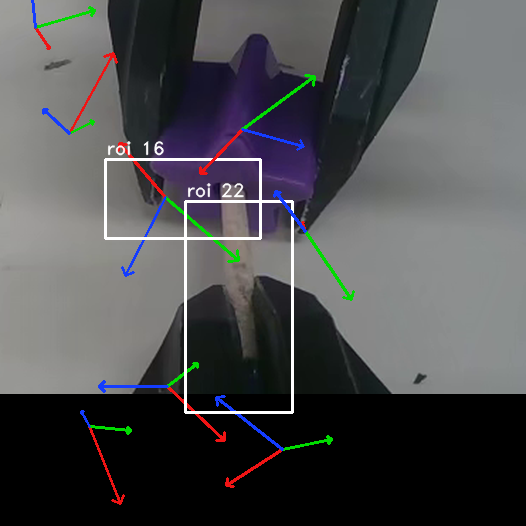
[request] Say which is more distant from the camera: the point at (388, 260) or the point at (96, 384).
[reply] the point at (388, 260)
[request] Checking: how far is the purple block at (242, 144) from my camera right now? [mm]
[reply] 108 mm
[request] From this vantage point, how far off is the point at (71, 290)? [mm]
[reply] 118 mm
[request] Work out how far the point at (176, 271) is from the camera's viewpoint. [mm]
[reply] 122 mm
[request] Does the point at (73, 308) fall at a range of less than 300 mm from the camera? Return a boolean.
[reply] true
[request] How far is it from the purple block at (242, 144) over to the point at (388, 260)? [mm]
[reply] 45 mm
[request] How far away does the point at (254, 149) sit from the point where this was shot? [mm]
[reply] 110 mm
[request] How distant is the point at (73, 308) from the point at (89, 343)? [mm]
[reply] 9 mm
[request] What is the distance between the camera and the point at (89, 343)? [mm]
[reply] 112 mm
